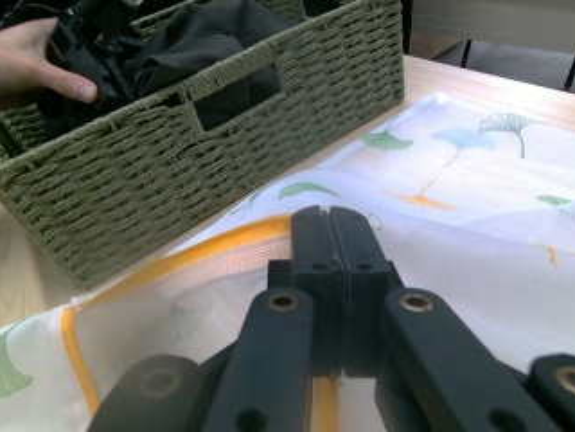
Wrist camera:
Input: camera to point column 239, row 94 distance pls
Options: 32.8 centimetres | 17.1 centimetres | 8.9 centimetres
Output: 32.8 centimetres
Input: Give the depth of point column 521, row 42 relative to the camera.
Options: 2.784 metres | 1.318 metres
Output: 1.318 metres
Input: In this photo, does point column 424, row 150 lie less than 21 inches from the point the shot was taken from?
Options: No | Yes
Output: Yes
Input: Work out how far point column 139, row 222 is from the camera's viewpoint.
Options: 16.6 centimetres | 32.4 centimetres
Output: 32.4 centimetres
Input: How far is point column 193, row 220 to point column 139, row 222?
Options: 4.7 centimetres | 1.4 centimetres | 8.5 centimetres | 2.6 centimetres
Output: 4.7 centimetres
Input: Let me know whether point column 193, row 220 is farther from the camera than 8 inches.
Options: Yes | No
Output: Yes
